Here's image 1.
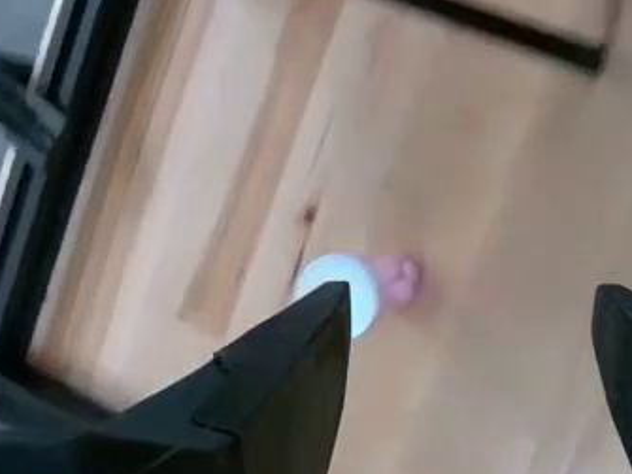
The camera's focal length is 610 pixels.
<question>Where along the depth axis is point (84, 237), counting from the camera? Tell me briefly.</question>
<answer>Depth: 30.4 centimeters.</answer>
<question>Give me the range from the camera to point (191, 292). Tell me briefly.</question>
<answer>28.2 centimeters.</answer>
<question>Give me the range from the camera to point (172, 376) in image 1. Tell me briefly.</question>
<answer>Approximately 28.8 centimeters.</answer>
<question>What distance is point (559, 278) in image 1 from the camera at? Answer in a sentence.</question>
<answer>Point (559, 278) in image 1 sits about 21.7 centimeters away.</answer>
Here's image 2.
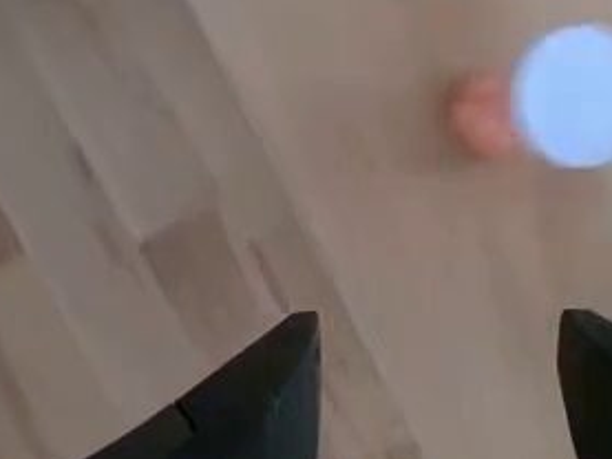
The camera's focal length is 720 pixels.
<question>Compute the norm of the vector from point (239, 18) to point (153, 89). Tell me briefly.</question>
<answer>About 15.2 centimeters.</answer>
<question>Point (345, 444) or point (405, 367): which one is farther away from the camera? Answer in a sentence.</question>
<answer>That would be point (345, 444).</answer>
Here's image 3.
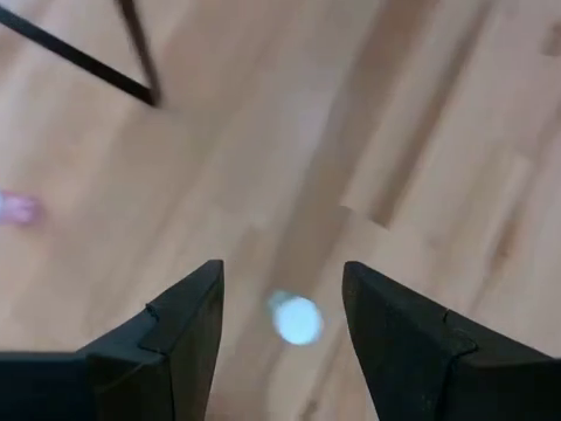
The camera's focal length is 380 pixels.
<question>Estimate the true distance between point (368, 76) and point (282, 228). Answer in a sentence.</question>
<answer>It's about 14.3 centimeters.</answer>
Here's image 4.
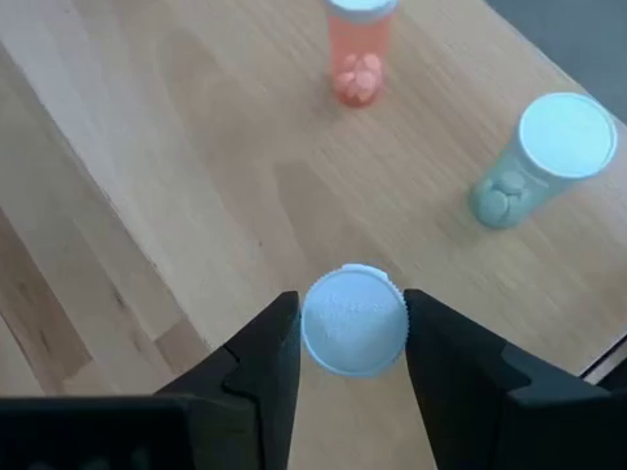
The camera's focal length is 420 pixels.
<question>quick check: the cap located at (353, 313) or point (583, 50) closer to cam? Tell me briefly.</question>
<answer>Looks like the cap located at (353, 313).</answer>
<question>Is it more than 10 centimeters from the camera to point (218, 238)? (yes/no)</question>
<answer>yes</answer>
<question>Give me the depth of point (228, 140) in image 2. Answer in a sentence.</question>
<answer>It's 33.0 centimeters away.</answer>
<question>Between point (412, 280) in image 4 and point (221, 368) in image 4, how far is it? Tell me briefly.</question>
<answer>Straight line: 11.6 centimeters.</answer>
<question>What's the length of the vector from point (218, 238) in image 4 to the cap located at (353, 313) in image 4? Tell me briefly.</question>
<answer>Just about 9.6 centimeters.</answer>
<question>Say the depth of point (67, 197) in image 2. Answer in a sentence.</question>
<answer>I'd estimate 33.0 centimeters.</answer>
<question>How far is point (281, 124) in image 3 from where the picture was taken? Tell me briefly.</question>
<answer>29.8 centimeters, roughly.</answer>
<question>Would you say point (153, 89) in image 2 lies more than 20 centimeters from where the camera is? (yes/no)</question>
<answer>yes</answer>
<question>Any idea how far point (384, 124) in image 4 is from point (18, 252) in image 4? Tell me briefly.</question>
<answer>Close to 32.3 centimeters.</answer>
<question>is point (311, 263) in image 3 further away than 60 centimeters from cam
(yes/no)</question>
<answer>no</answer>
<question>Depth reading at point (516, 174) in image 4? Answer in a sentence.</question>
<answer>The depth is 13.2 centimeters.</answer>
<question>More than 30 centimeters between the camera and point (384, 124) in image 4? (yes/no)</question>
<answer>no</answer>
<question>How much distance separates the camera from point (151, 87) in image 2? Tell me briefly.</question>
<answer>About 32.6 centimeters from the camera.</answer>
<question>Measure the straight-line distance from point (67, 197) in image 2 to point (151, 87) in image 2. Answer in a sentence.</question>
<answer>That's roughly 6.2 centimeters.</answer>
